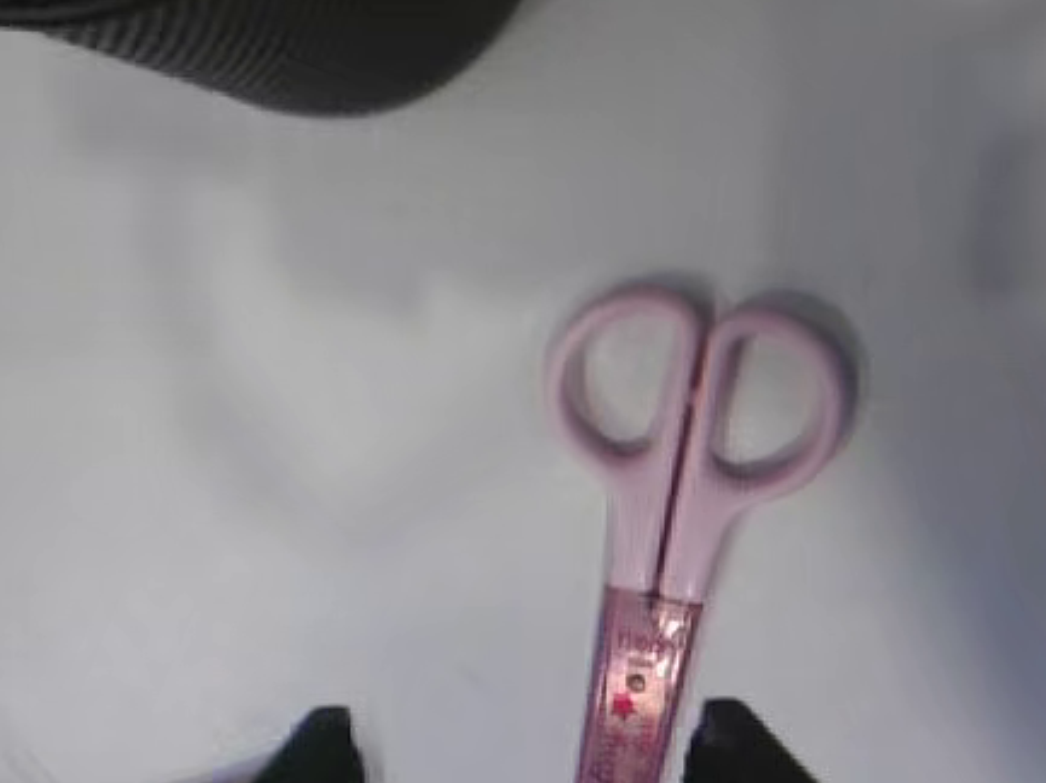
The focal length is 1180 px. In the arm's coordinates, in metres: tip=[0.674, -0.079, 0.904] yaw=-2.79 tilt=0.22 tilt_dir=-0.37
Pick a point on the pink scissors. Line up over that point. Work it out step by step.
Pink scissors: pixel (665, 610)
Spot straight below the gripper: (596, 474)
Offset right in the picture ≈ 0.013 m
Offset up in the picture ≈ -0.025 m
Picture right, in the arm's axes = (cos(yaw), sin(yaw)) = (cos(-2.79), sin(-2.79)) = (-0.939, -0.344)
Picture up, in the arm's axes = (-sin(yaw), cos(yaw)) = (0.344, -0.939)
Move = offset right × picture right + offset up × picture up = 0.013 × (-0.939, -0.344) + (-0.025) × (0.344, -0.939) = (-0.021, 0.019) m
New position = tip + move = (0.674, -0.079) + (-0.021, 0.019) = (0.653, -0.060) m
Distance to move = √((-0.021)² + 0.019²) = 0.028 m
Lined up to begin with (within 0.02 m)? 0.028 ≥ 0.02, so no
